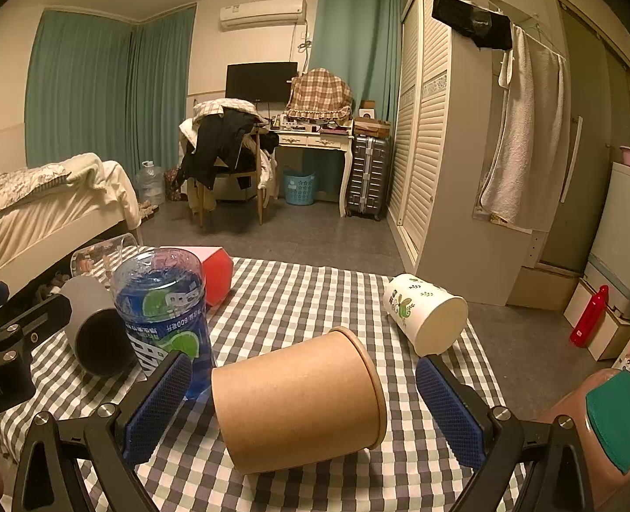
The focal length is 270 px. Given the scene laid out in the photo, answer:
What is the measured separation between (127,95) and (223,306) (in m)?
3.795

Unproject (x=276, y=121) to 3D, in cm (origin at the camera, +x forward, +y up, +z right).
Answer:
(230.2, 126.5, -35.1)

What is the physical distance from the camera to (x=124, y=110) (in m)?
2.465

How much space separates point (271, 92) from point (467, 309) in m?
2.730

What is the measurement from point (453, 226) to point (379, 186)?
3.857 ft

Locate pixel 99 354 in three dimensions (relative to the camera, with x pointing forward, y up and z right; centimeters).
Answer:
(18.5, -9.1, -20.6)

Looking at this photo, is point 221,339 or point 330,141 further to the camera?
point 330,141

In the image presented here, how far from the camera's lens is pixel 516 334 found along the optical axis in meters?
1.055

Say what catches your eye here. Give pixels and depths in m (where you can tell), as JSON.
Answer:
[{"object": "brown paper cup", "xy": [301, 400], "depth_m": 0.124}, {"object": "white printed cup", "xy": [426, 313], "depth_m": 0.231}, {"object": "grey cup", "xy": [97, 332]}]

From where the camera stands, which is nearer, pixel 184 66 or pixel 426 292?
pixel 426 292

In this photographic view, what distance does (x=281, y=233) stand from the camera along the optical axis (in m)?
1.917

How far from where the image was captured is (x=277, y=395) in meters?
0.125

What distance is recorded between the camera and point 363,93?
2229mm

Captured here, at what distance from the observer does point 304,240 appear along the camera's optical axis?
1827mm

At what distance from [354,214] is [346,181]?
32.9cm

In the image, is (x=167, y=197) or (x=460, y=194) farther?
(x=167, y=197)

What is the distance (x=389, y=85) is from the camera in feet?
7.063

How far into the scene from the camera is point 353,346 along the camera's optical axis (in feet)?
0.488
